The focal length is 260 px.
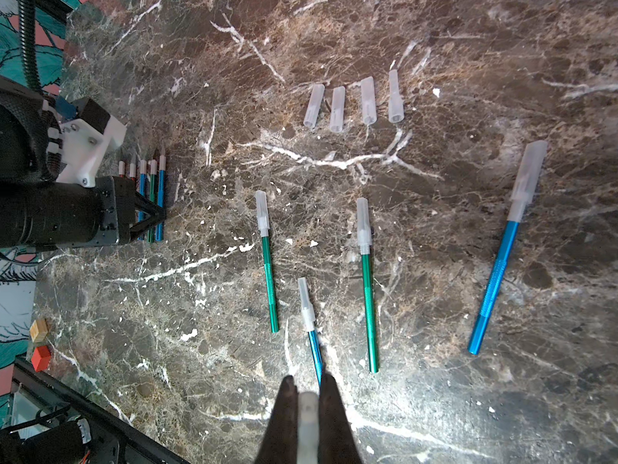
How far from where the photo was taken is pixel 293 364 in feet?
0.849

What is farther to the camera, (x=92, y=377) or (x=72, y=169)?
(x=92, y=377)

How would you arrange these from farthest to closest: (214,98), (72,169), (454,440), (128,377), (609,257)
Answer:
(128,377) → (214,98) → (72,169) → (454,440) → (609,257)

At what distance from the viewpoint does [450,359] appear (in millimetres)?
202

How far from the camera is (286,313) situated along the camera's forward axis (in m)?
0.268

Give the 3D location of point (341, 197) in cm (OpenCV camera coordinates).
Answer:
(3.1, -3.1, 25.6)

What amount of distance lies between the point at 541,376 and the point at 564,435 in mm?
34

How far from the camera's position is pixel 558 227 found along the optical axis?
0.602ft

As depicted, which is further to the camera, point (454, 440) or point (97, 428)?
point (97, 428)

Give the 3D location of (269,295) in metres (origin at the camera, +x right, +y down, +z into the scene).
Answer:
(-0.042, 0.063, 0.271)

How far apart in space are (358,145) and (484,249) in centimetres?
13.5

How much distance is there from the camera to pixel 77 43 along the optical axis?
0.544 meters

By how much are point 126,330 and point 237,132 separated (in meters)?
0.319

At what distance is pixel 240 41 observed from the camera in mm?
336

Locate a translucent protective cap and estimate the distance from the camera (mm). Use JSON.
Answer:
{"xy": [308, 417], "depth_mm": 80}

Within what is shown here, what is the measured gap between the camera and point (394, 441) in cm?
21.3

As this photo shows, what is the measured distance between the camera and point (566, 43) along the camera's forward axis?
19.3cm

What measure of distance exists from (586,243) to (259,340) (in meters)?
0.279
